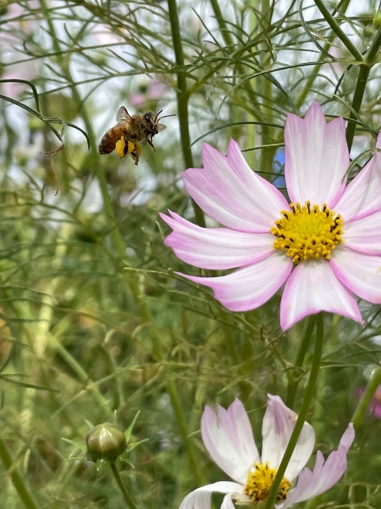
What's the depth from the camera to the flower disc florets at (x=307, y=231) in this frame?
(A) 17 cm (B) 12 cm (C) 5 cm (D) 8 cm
(A)
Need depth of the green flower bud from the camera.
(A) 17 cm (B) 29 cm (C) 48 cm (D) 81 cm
(A)
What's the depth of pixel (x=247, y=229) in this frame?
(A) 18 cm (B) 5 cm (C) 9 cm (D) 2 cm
(A)
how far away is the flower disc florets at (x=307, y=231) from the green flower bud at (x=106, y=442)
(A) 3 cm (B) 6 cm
(B)
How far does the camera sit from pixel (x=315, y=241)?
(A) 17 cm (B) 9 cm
(A)
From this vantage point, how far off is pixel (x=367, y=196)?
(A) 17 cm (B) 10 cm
(A)
